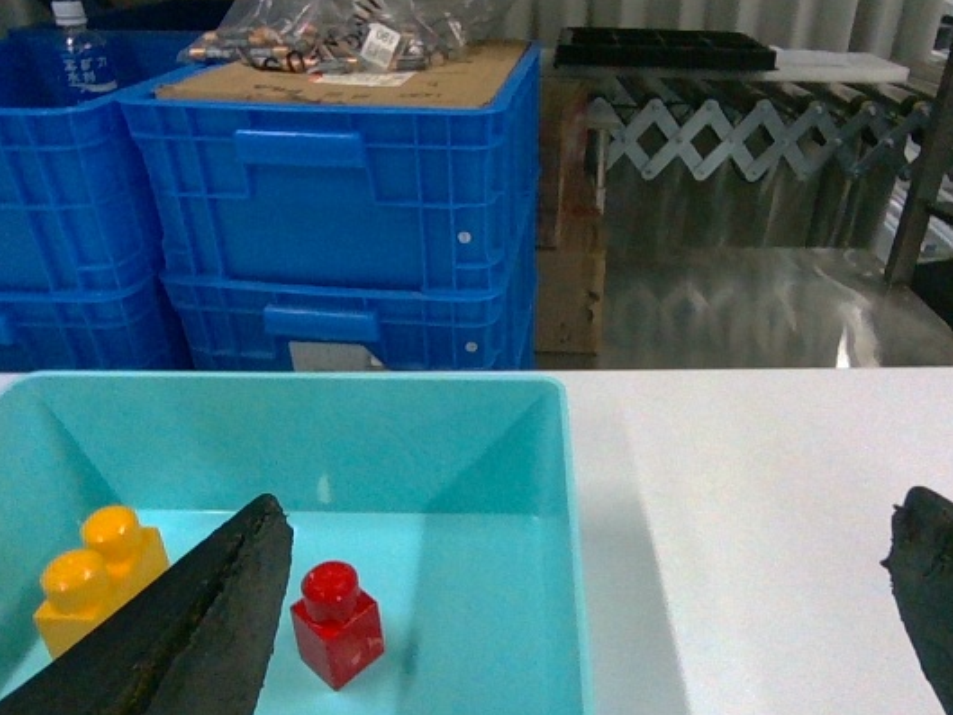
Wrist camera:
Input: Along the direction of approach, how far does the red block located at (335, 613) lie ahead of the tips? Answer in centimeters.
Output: Approximately 15.0 centimeters.
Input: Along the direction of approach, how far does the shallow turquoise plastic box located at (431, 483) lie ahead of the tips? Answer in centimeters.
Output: Approximately 26.2 centimeters.
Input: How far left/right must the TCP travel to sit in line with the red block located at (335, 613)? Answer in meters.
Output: Something like 0.097 meters to the left.
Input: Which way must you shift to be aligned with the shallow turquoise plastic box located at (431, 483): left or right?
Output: My answer: left.
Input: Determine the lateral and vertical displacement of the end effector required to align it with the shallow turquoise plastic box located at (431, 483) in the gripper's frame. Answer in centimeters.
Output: It's 6.7 centimeters to the left and 22.5 centimeters down in the gripper's frame.
